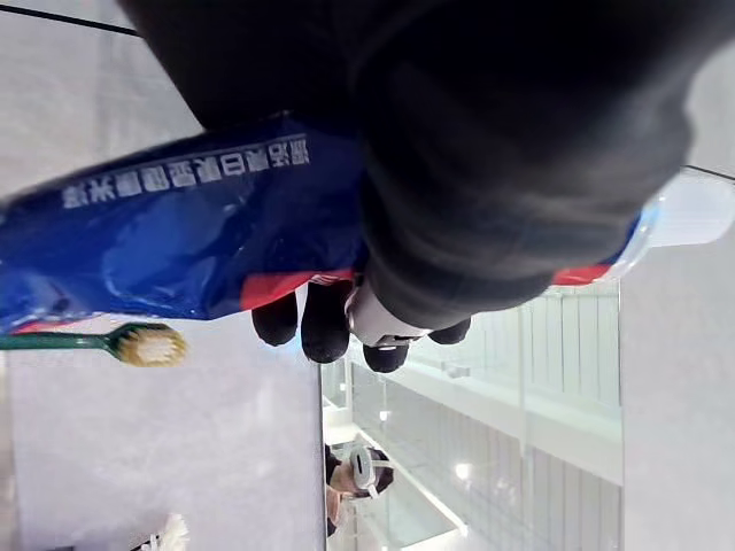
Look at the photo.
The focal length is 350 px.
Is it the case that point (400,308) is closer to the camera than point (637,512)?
Yes
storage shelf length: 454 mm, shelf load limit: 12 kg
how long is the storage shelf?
454 mm
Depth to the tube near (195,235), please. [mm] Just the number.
78
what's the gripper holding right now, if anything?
a blue and red toothpaste tube
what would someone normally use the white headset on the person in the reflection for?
viewing virtual or mixed reality
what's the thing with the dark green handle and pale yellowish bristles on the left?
It's a toothbrush.
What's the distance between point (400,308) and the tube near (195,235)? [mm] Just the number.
51
